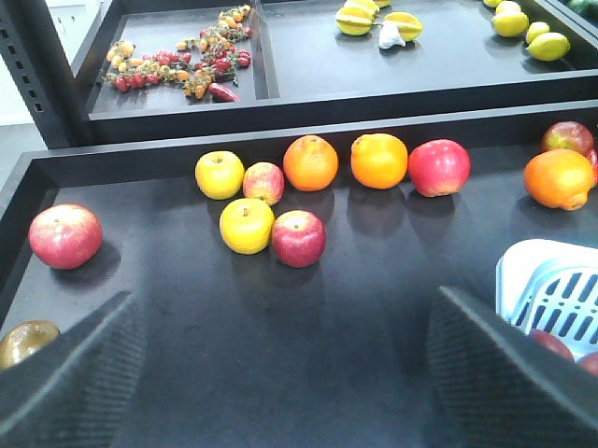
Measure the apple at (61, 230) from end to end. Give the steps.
Actual size ~ 9.0 cm
Endpoints: (42, 211), (89, 258)
Apparent size = sqrt((89 - 42)**2 + (258 - 211)**2) = 66 px
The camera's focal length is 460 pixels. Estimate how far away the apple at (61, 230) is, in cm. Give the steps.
Distance = focal length * actual size / apparent size = 460 * 9.0 / 66 = 62.7 cm
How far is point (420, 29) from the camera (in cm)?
113.5
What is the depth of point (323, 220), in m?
0.73
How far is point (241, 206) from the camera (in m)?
0.67
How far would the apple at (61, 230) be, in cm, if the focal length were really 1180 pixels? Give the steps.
Distance = focal length * actual size / apparent size = 1180 * 9.0 / 66 = 160.9 cm
